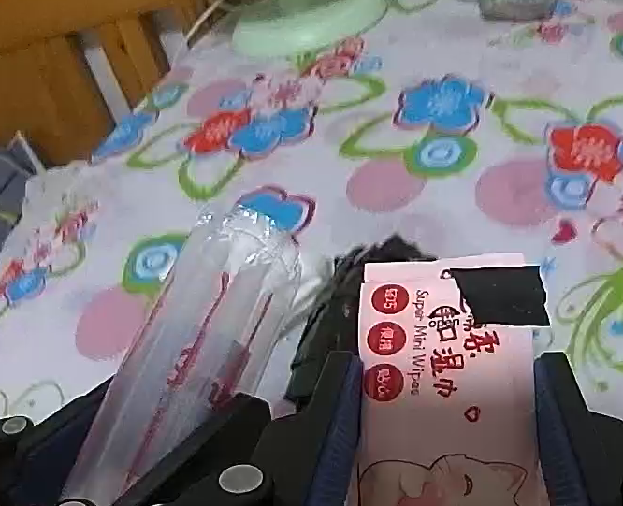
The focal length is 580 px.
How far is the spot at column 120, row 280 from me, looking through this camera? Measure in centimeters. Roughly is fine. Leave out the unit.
38
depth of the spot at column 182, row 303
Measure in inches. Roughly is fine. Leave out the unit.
6
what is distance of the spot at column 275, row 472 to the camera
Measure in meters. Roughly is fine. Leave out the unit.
0.09
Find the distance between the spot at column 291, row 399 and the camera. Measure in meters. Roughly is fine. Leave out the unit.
0.27
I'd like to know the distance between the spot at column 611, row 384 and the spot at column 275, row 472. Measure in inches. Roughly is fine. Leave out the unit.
8
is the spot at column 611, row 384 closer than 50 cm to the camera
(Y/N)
Y
